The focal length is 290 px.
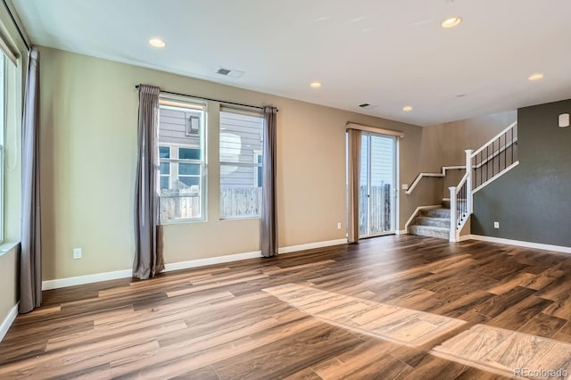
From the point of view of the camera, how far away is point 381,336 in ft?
7.40

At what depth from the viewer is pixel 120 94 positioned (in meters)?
3.66

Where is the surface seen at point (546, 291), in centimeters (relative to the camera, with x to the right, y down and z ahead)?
(295, 114, 324)

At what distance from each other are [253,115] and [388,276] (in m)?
3.17

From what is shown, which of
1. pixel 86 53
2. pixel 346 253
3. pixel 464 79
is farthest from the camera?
pixel 346 253

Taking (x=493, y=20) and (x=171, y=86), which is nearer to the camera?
(x=493, y=20)

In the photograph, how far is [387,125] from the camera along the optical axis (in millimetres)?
6660

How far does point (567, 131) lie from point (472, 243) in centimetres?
260

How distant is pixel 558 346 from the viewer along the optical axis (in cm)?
210

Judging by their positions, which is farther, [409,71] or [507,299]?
[409,71]

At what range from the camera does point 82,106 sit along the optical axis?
136 inches

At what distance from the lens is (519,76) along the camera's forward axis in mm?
4059

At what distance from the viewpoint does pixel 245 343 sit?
7.13ft

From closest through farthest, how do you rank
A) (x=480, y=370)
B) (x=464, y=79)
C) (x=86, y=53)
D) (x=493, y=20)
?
1. (x=480, y=370)
2. (x=493, y=20)
3. (x=86, y=53)
4. (x=464, y=79)

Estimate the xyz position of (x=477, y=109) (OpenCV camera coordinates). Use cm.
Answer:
(387, -162, 576)

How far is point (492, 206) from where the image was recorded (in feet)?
20.2

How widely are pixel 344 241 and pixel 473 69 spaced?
3.60 metres

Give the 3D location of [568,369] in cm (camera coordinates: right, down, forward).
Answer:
(181, 115, 183)

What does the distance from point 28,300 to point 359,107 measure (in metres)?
5.61

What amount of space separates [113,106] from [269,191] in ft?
8.01

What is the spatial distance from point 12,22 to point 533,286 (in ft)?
19.9

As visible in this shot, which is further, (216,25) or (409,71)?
(409,71)

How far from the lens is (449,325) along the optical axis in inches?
95.8
